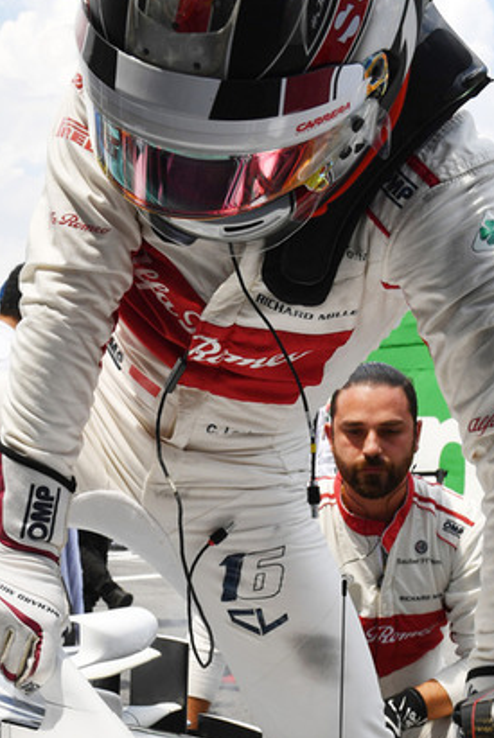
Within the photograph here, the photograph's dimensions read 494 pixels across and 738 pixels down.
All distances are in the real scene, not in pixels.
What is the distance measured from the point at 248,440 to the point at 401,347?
6.51 m

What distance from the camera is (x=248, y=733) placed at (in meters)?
2.59

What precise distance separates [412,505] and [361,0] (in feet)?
5.36

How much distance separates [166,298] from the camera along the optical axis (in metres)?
2.05

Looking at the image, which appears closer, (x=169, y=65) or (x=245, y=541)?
(x=169, y=65)

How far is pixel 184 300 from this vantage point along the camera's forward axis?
204cm

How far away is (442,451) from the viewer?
821 centimetres

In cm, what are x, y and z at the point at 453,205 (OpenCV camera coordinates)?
(30, -23, 177)

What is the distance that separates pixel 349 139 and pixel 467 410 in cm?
43

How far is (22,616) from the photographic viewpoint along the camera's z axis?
176 cm

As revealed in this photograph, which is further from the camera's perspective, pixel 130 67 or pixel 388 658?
pixel 388 658

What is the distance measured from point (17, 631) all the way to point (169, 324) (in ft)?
2.02

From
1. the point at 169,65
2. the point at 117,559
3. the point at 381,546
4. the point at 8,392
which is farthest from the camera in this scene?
the point at 117,559

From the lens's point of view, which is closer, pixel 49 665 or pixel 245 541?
pixel 49 665

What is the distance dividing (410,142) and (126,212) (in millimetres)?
456

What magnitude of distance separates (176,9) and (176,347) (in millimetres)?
669

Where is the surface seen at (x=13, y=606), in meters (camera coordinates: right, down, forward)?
(-0.35, 0.36, 1.76)

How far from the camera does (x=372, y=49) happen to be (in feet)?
5.57

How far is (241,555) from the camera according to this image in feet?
7.22

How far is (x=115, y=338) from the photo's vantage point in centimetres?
225

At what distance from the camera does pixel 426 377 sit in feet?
27.5

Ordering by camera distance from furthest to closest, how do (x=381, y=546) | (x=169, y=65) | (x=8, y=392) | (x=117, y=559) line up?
(x=117, y=559) > (x=381, y=546) > (x=8, y=392) > (x=169, y=65)

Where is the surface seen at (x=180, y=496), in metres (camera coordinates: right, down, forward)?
(-0.12, 0.24, 2.18)
